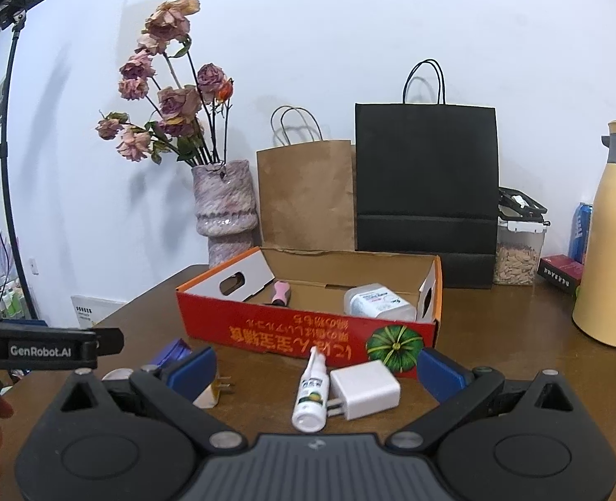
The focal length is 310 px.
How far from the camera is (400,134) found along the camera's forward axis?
473mm

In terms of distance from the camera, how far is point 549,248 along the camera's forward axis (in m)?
0.529

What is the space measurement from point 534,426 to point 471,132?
19.75 inches

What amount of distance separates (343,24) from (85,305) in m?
1.256

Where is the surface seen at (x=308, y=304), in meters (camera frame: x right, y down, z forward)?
(0.000, 0.084, 0.479)

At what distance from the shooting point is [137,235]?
812 mm

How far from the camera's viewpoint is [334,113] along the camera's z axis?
0.588 meters

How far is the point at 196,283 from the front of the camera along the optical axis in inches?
16.30

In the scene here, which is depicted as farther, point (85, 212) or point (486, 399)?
point (85, 212)

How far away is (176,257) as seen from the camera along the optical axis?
2.594 feet

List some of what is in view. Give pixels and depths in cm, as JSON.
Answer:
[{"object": "white plastic container", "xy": [377, 303], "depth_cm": 36.5}, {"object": "red cardboard box", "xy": [317, 334], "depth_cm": 30.8}, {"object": "small white spray bottle", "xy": [312, 396], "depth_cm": 23.6}, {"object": "white charger", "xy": [365, 390], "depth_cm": 23.7}, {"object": "pink-handled brush", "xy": [282, 293], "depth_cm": 46.6}]

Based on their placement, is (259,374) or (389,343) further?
(259,374)

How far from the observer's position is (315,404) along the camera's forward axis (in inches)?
8.94

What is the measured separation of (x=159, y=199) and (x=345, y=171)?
0.510 meters

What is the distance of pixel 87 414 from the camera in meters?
0.051

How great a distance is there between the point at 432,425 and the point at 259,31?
0.761m

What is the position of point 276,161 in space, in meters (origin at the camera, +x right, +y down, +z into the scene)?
(-0.063, -0.179, 0.603)

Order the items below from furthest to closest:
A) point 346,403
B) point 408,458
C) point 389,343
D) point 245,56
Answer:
point 245,56, point 389,343, point 346,403, point 408,458
